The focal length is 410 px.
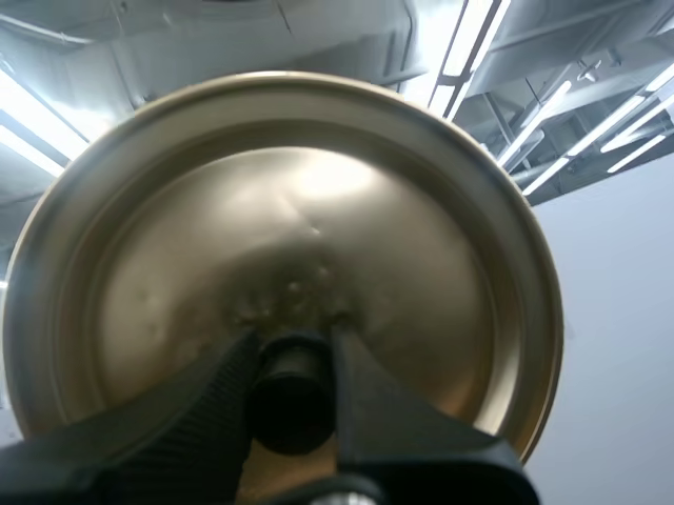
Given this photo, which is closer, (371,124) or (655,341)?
(371,124)

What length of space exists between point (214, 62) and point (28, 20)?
2.399 ft

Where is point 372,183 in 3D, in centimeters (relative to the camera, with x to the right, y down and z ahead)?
(0.9, -2.3, 13.8)

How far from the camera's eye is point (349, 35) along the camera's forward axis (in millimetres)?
1767

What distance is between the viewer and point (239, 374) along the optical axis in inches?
4.14

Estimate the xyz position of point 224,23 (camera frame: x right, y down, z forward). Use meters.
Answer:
(-0.499, -0.952, 1.694)

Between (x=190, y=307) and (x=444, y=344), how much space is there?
8.9 centimetres

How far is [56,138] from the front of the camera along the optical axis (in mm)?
1688

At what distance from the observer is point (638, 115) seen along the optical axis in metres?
3.678

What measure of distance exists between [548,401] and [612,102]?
4560 millimetres

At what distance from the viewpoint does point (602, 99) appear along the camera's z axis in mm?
3519

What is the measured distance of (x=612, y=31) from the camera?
232.0 cm

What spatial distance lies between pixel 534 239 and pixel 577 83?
3694 millimetres

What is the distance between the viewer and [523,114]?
359.7 centimetres

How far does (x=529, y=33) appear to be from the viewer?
208.3 cm

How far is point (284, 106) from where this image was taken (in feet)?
0.430

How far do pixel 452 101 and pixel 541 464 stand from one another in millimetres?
2075

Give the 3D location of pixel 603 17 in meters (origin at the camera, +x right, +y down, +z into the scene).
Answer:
(1.393, -1.259, 2.177)

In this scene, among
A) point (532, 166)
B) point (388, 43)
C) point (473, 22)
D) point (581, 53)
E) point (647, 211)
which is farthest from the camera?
point (532, 166)

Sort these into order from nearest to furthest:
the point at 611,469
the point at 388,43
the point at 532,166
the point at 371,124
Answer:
the point at 371,124 → the point at 611,469 → the point at 388,43 → the point at 532,166

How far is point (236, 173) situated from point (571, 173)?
5082 millimetres

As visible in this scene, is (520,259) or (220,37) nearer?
(520,259)

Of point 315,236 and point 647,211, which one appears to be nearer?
point 315,236
